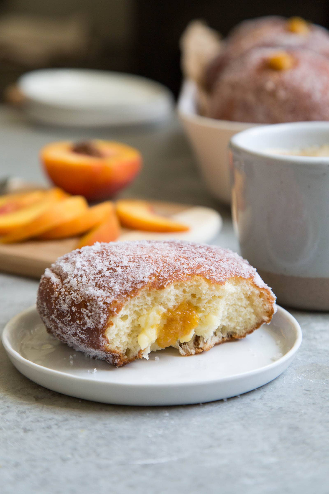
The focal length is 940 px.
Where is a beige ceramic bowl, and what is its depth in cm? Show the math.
Location: (209, 142)
Endpoints: (187, 80), (230, 202)
Apparent span = √((230 − 187)² + (202 − 80)²) = 129 px
Physical span ≈ 8.0 cm
Distance from the camera = focal length × physical span / apparent span = 940 × 8.0 / 129 = 58.3 cm
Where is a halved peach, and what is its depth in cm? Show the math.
Location: (90, 166)
Endpoints: (43, 164), (139, 169)
Apparent span = √((139 − 43)² + (169 − 164)²) = 96 px
Physical span ≈ 6.1 cm
Distance from the camera = focal length × physical span / apparent span = 940 × 6.1 / 96 = 59.7 cm
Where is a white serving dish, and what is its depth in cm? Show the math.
Location: (93, 98)
Endpoints: (19, 89), (172, 103)
Apparent span = √((172 − 19)² + (103 − 89)²) = 154 px
Physical span ≈ 13.5 cm
Distance from the camera = focal length × physical span / apparent span = 940 × 13.5 / 154 = 82.4 cm
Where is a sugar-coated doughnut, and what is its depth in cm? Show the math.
Location: (151, 298)
Endpoints: (37, 302), (273, 296)
Apparent span = √((273 − 37)² + (302 − 296)²) = 236 px
Physical span ≈ 10.3 cm
Distance from the camera = focal length × physical span / apparent span = 940 × 10.3 / 236 = 41.0 cm
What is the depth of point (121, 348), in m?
0.403
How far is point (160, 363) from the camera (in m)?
0.404
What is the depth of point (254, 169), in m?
0.453
